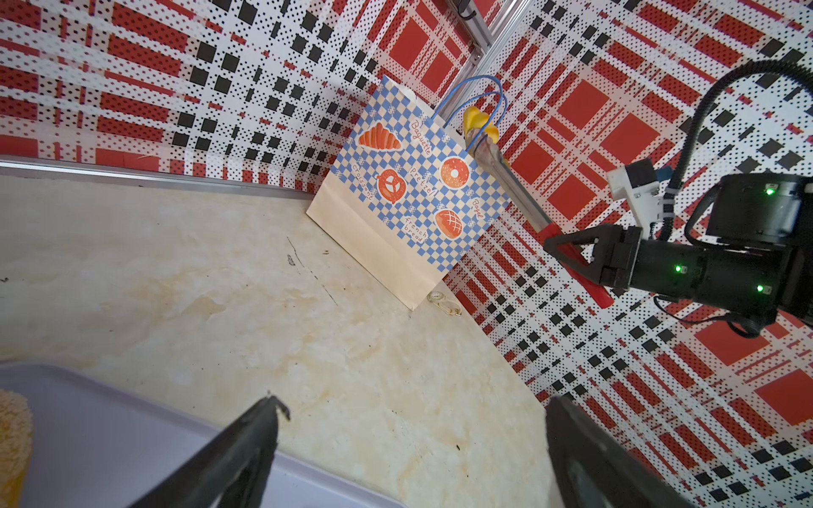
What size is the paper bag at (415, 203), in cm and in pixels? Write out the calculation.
Real size ≈ 26.3 cm
Edge pixels: (346, 141), (466, 250)
Size in pixels = √((466 − 346)² + (250 − 141)²) = 162 px
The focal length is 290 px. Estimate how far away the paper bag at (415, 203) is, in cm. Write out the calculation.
Depth = focal length × real size / size in pixels = 290 × 26.3 / 162 = 47.1 cm
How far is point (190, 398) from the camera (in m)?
0.263
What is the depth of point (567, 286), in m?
0.643
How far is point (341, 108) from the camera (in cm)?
57.7
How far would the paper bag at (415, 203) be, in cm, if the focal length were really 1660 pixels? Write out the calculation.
Depth = focal length × real size / size in pixels = 1660 × 26.3 / 162 = 269.5 cm
